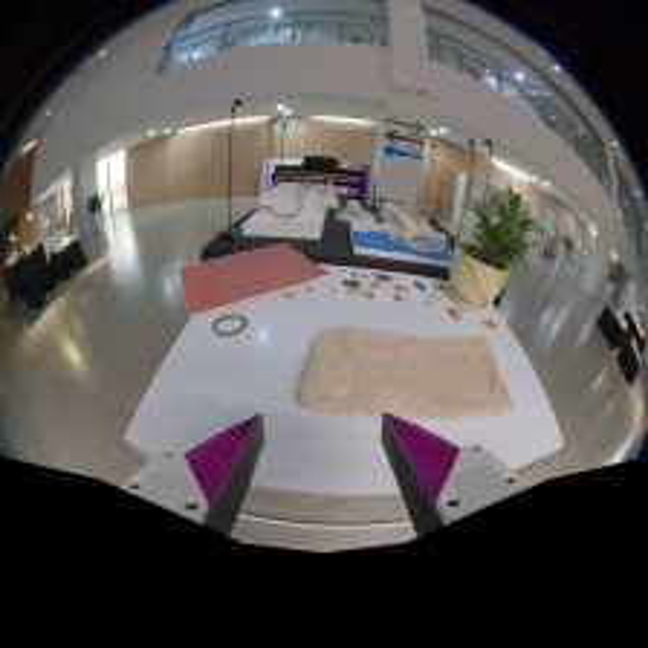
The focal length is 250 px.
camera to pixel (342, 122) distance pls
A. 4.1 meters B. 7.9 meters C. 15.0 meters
A
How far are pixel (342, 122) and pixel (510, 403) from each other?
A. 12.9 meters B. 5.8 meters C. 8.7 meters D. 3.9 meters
B
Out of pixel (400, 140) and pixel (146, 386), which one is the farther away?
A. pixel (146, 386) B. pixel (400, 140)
B
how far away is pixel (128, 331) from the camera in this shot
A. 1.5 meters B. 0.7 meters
A
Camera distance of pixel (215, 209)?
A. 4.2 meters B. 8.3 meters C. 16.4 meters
A
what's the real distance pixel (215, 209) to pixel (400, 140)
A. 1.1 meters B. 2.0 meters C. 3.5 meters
C
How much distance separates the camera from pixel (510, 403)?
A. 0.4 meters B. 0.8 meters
A
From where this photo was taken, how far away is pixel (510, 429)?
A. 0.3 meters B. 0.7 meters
A
